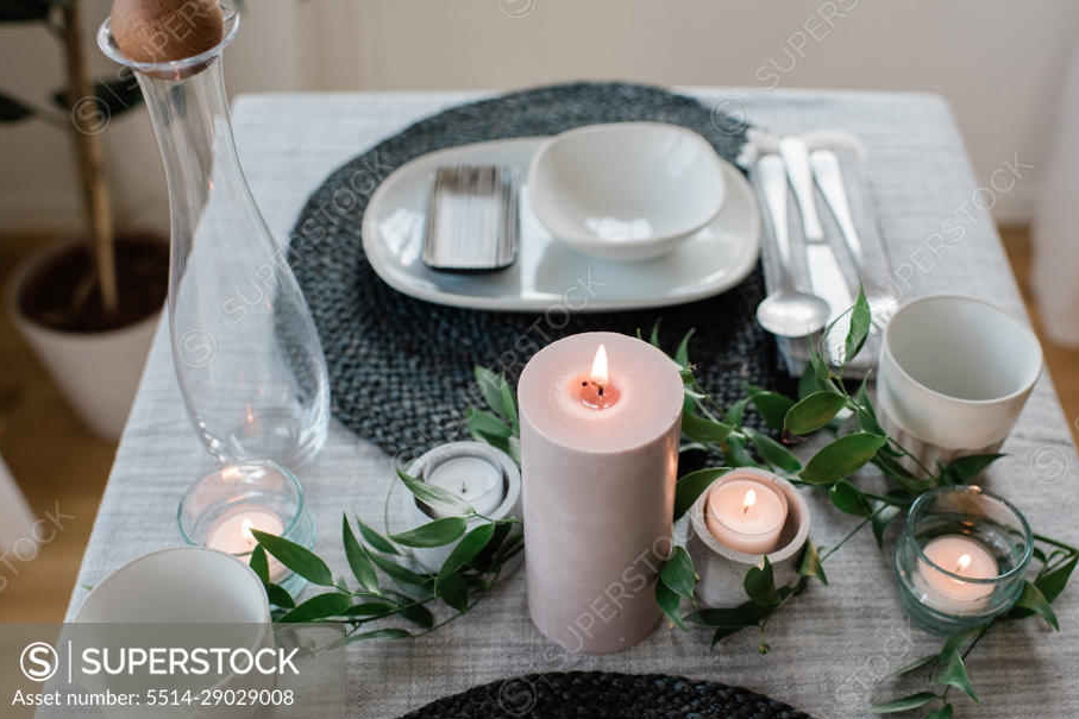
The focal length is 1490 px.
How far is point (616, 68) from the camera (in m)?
1.708
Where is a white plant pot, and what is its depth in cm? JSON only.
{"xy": [87, 358], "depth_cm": 144.5}
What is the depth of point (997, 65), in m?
1.703
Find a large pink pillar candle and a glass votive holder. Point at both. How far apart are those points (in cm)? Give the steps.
Large pink pillar candle: at (597, 486), depth: about 69.5 cm
Glass votive holder: at (960, 559), depth: about 79.3 cm
Offset in the image plane: about 19.8 cm
Depth offset = 79.3 - 69.5 = 9.8 cm
Total distance = sqrt(offset in the image plane^2 + depth offset^2) = sqrt(19.8^2 + 9.8^2) = 22.1 cm
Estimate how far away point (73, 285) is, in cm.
152.0
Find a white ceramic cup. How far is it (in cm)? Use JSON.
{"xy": [179, 605], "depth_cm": 73.2}
